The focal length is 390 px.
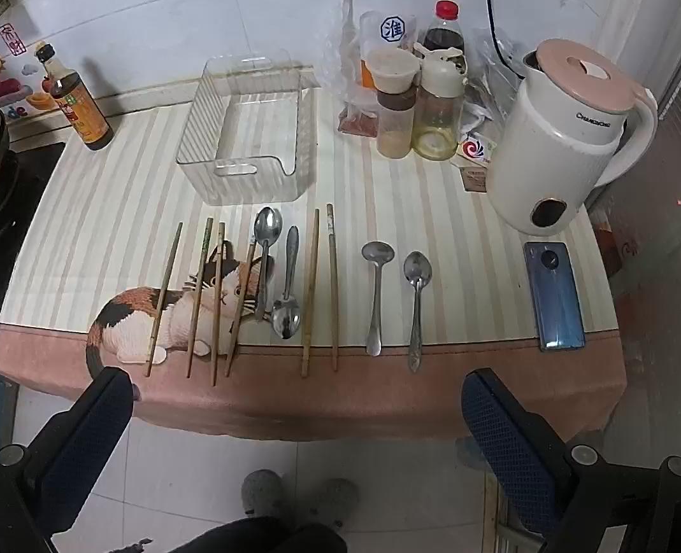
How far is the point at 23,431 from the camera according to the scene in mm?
1102

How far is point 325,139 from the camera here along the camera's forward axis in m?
0.616

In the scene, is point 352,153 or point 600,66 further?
point 352,153

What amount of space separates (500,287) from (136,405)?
0.521 meters

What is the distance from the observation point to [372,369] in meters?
0.461

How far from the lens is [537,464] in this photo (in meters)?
0.073

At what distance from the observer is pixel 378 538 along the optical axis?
101.1 centimetres

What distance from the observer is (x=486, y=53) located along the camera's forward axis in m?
0.543

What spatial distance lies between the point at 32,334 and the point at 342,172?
564 mm

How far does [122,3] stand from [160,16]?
7.4cm

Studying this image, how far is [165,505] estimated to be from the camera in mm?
1041

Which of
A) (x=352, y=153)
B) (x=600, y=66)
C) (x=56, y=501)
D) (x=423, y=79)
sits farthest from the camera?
(x=352, y=153)

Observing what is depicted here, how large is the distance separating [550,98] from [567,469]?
1.328 ft

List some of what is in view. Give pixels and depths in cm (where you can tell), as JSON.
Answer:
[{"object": "blue phone", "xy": [559, 297], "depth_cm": 48.1}, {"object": "white kettle", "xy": [565, 138], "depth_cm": 36.6}, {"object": "empty clear plastic bin", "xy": [251, 138]}]

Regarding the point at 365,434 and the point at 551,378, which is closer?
the point at 551,378

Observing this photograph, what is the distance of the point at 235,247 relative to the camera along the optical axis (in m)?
0.537

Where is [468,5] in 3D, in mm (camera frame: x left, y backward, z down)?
(-223, -505, -435)

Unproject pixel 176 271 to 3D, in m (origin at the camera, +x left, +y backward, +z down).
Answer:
(0.232, -0.523, -0.006)
